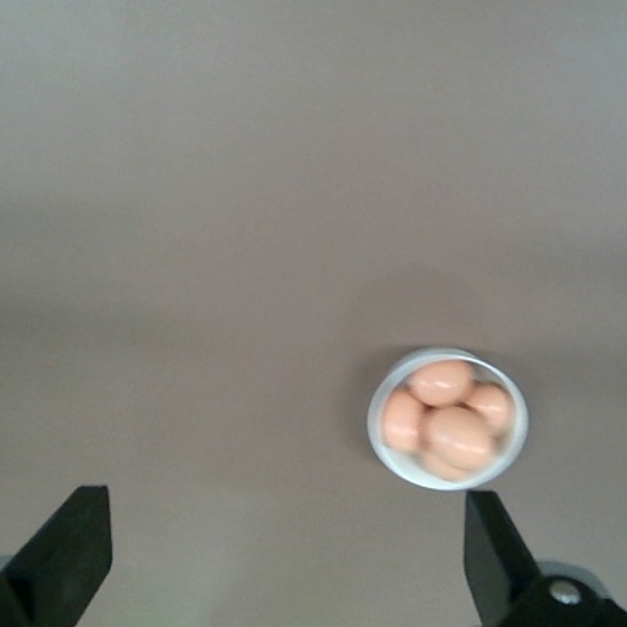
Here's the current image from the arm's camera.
Would the small smooth tan-orange oval egg at (439, 382) have to move rightward in the picture to reach its centre?
no

Is the smooth tan egg at (496, 406) lost if only the left half of the frame is kept?
yes

If the small smooth tan-orange oval egg at (439, 382) slid straight toward the gripper, which way would it move across this image, left or right?
left

